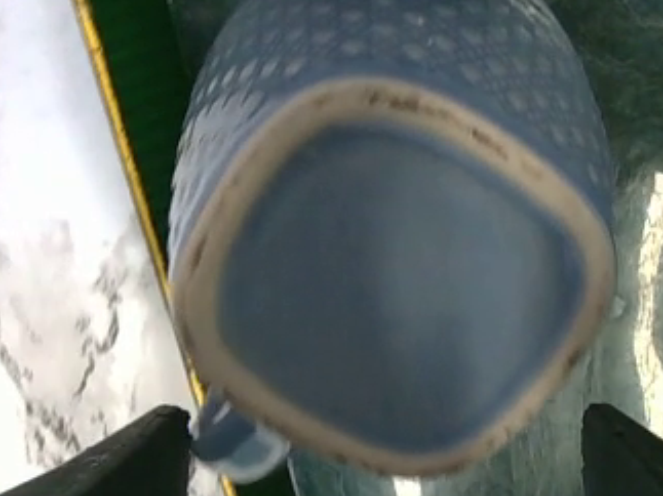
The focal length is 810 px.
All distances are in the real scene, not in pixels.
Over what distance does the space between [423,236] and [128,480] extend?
58mm

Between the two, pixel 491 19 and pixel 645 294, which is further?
pixel 645 294

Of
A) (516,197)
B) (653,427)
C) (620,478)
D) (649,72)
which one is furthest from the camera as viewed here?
(653,427)

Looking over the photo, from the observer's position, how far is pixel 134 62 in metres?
0.155

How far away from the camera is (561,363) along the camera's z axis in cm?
9.1

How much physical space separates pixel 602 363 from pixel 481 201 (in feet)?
0.353

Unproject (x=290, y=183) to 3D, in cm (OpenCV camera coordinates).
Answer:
(-0.4, -0.7, 9.5)

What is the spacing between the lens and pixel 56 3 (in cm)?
16.7

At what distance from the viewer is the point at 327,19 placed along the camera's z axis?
109 millimetres

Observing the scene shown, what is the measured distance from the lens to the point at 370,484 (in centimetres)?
20.1

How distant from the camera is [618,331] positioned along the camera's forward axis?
180 mm

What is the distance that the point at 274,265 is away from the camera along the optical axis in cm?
9.6

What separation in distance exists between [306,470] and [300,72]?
12.6cm

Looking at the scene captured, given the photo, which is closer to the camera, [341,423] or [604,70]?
[341,423]

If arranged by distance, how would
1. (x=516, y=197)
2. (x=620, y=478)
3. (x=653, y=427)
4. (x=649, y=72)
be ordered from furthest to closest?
(x=653, y=427) > (x=649, y=72) > (x=620, y=478) > (x=516, y=197)

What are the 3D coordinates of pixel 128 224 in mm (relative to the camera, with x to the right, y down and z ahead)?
(-44, -5, 183)

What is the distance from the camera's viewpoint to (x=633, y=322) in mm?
179

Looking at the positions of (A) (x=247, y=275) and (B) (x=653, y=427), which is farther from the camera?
(B) (x=653, y=427)

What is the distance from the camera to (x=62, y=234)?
185 millimetres

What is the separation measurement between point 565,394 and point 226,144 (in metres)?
0.122

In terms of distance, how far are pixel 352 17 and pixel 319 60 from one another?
0.036 feet

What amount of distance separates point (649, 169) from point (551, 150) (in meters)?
0.083

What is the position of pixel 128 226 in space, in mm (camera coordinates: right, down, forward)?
(-44, -4, 183)
